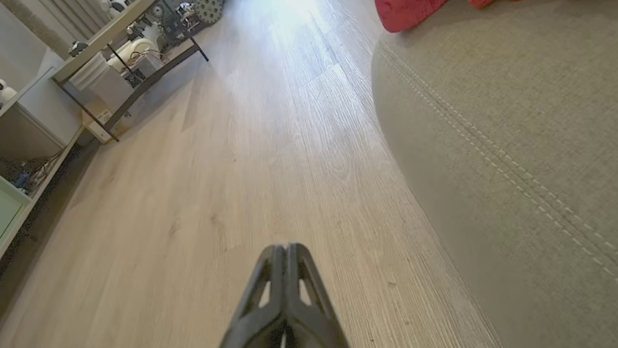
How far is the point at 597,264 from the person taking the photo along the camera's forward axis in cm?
17.5

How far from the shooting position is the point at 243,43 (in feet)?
6.999

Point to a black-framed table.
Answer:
(139, 10)

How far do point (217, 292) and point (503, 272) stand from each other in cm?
72.6

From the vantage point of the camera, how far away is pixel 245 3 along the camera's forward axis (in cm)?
283.0

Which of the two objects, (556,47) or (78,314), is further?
(78,314)

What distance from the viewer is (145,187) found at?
150.5 centimetres

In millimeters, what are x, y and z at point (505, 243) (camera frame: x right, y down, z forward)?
(109, 39, 222)

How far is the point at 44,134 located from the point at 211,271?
165.7cm

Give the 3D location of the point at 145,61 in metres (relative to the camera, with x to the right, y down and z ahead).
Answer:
(-1.165, -0.795, 2.705)

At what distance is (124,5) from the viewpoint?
10.039ft

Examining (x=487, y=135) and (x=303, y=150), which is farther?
(x=303, y=150)

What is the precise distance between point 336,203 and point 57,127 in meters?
1.911

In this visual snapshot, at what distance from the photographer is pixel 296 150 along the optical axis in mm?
1078

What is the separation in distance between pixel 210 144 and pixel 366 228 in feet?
2.870

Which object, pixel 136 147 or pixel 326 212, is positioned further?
pixel 136 147

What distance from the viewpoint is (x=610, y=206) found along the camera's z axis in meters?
0.181

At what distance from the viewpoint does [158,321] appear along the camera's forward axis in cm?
88.1
